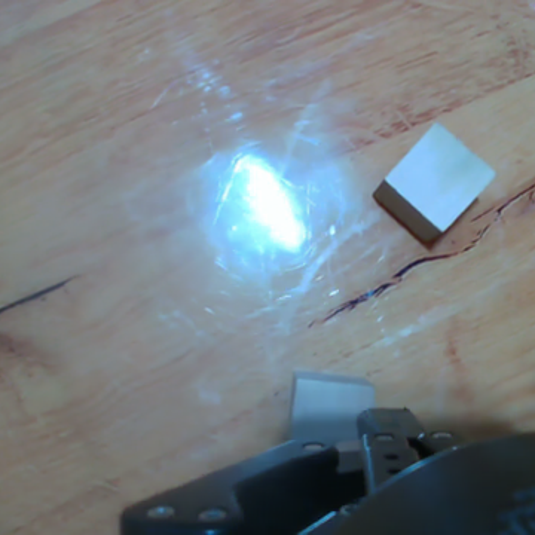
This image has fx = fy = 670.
If this photo were rotated 180 degrees, would the small pale block located at (437, 180) end up right of centre?
Answer:
no
If something were placed exactly halfway between the bright glare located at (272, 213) and the small pale block located at (437, 180), would it appear to the left of the bright glare?
Answer:
no
